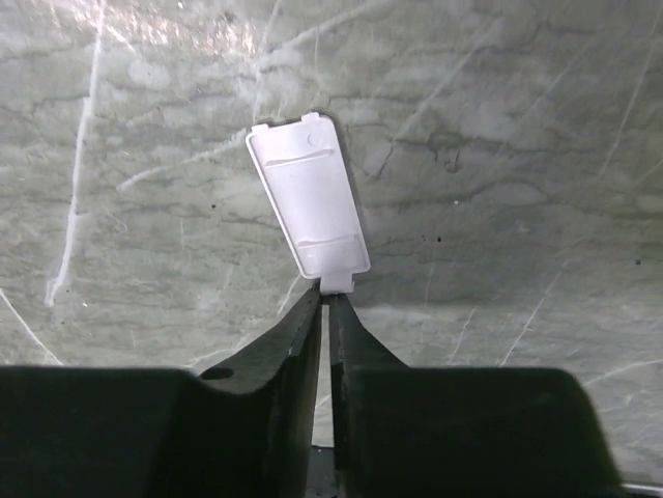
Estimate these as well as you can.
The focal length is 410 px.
The depth at the point at (96, 166) is 11.9 cm.
The depth at the point at (222, 259) is 14.1 cm.
The depth at the point at (236, 127) is 10.8 cm.
The depth at the point at (409, 263) is 13.8 cm.
The depth at the point at (325, 295) is 13.5 cm.
